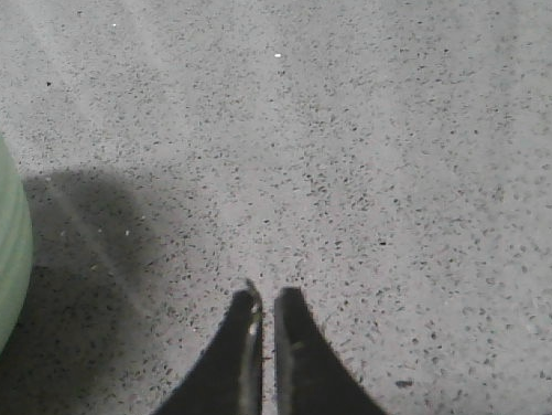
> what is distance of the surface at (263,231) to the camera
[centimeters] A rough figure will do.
It's about 27 centimeters away.
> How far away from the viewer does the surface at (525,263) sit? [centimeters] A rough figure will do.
That's 23 centimeters.
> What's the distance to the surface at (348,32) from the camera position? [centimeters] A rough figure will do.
Around 37 centimeters.
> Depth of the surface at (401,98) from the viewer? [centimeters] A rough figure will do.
It's about 31 centimeters away.
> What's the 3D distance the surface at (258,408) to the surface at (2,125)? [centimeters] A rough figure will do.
Just about 39 centimeters.
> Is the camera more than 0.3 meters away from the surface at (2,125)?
Yes.
